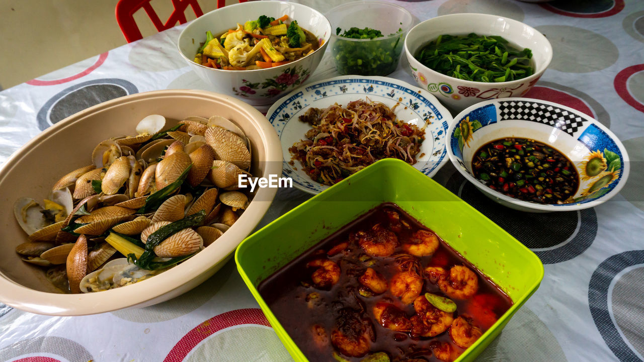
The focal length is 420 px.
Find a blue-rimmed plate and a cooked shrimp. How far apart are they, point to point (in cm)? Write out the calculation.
Blue-rimmed plate: pixel (354, 91), depth ≈ 55.1 cm
Cooked shrimp: pixel (352, 334), depth ≈ 31.0 cm
Offset across the image ≈ 23.4 cm
Depth offset = 55.1 - 31.0 = 24.1 cm
Straight-line distance = √(offset across the image² + depth offset²) = √(23.4² + 24.1²) = 33.6 cm
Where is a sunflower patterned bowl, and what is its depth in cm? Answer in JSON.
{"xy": [550, 131], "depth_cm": 46.9}
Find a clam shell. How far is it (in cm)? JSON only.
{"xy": [105, 213], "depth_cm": 37.1}
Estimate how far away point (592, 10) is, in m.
0.71
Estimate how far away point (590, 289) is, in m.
0.38
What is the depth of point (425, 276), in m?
0.34
